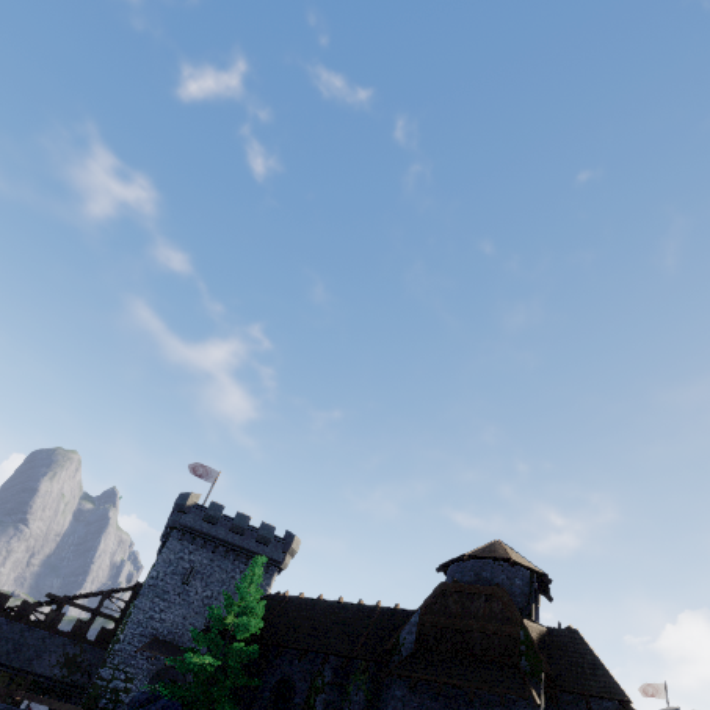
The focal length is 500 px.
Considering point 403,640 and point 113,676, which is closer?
point 403,640

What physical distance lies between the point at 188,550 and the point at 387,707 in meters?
29.2

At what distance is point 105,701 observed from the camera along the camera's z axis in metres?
35.8

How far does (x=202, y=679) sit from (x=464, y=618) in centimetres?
1259

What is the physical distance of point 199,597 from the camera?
4184 centimetres

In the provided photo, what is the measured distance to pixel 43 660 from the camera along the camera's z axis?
3738cm

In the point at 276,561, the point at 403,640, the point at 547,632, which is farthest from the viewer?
the point at 276,561

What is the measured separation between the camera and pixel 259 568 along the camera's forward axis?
2699cm

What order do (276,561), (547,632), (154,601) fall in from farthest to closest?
1. (276,561)
2. (154,601)
3. (547,632)

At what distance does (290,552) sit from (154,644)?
1283 centimetres

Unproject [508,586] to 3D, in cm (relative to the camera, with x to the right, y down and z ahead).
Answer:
(806, 1231, 2416)

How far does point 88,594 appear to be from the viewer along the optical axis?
138ft

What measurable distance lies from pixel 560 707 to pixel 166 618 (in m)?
32.2

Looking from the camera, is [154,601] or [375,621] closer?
[375,621]

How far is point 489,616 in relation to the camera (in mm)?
20310

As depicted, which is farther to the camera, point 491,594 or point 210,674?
point 210,674

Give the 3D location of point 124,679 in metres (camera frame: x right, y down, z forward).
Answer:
(-16.82, 24.59, 36.89)

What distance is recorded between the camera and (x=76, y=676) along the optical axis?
37.6m

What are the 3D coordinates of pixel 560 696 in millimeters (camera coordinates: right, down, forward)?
(8943, 15013, 19496)

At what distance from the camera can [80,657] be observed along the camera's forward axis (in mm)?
38372

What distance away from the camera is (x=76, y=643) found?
127 feet

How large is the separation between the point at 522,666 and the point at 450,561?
8.52 m

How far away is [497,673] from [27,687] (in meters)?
33.0
